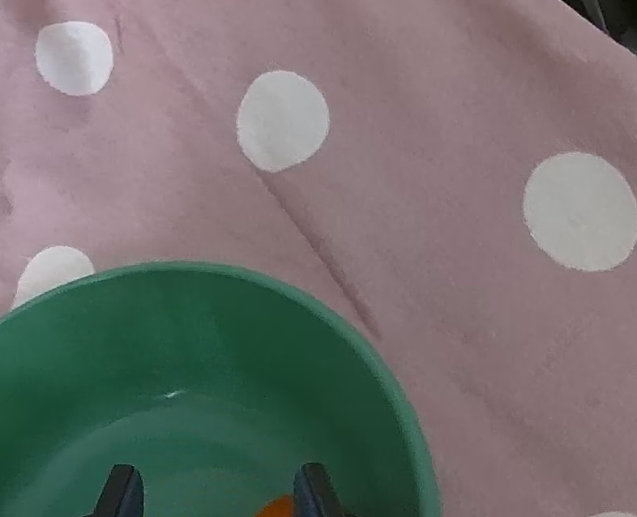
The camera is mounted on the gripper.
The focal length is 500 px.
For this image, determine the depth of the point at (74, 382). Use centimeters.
19.7

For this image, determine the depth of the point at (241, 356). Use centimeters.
18.9

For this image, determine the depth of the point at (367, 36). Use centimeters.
30.2

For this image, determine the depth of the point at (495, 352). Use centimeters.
23.8

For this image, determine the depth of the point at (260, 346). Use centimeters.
18.1

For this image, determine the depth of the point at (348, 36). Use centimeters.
30.5

